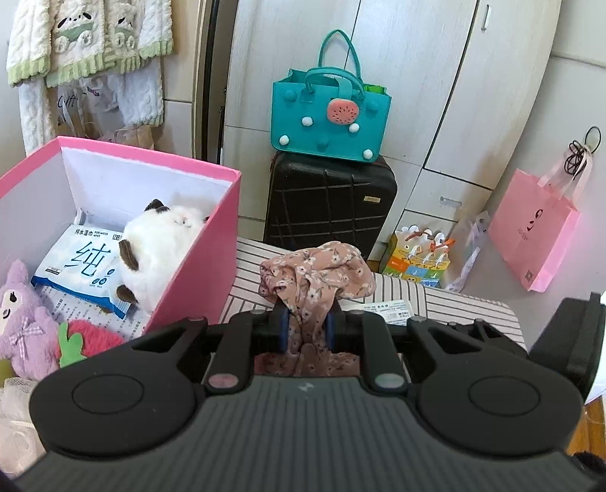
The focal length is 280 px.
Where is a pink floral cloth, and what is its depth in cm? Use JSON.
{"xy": [308, 279], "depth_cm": 13.7}
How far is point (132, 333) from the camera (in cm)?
18.1
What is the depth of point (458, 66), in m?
0.667
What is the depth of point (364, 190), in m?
0.744
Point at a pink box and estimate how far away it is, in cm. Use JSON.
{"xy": [110, 181], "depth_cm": 20.2}
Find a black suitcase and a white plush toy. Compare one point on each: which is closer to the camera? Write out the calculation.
Black suitcase: at (322, 200), depth ≈ 76.5 cm
White plush toy: at (158, 238), depth ≈ 15.7 cm
Comparison: 15.7 < 76.5
Closer to the camera: white plush toy
